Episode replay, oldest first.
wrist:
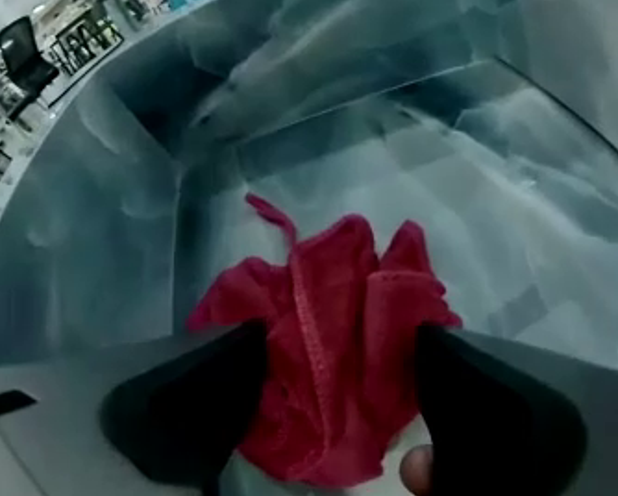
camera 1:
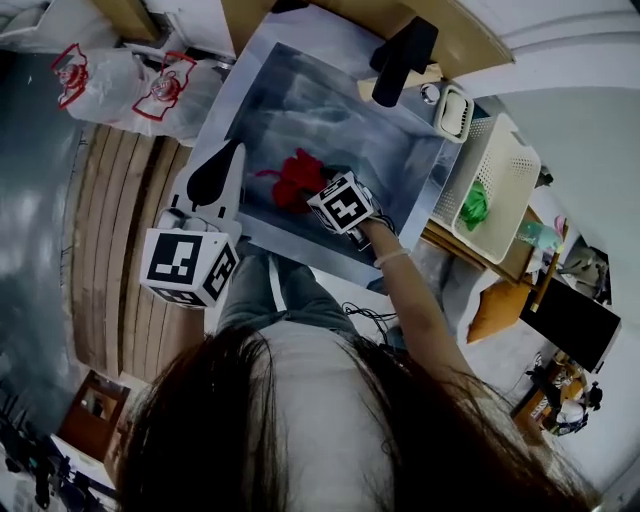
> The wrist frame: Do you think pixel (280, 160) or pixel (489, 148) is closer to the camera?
pixel (489, 148)
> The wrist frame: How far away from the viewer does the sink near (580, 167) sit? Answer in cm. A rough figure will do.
14
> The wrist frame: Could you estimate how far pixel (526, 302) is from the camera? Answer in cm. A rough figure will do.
12
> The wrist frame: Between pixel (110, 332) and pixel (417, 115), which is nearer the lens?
pixel (110, 332)
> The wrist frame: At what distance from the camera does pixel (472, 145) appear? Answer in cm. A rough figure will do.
17
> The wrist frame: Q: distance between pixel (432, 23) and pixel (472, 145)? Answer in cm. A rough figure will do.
12
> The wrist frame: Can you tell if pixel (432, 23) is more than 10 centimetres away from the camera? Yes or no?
yes
